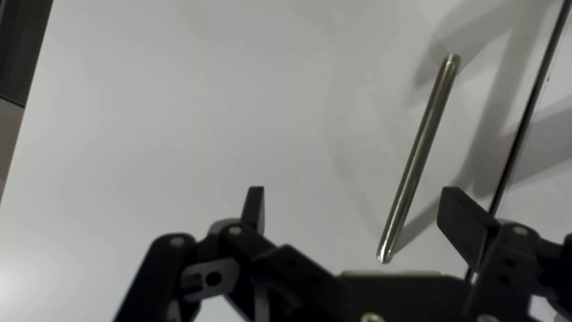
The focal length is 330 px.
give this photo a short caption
gripper above a thin metal rod
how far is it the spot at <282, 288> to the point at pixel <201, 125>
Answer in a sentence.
The distance separating the spot at <282, 288> and the point at pixel <201, 125> is roughly 0.180 metres.
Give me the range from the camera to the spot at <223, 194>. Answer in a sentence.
From the lens, the spot at <223, 194> is about 0.233 metres away.
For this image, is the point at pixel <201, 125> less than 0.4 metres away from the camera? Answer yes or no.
yes
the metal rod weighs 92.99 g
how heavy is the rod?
92.99 g
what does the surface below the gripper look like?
white, smooth and flat
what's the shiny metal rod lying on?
a smooth white surface
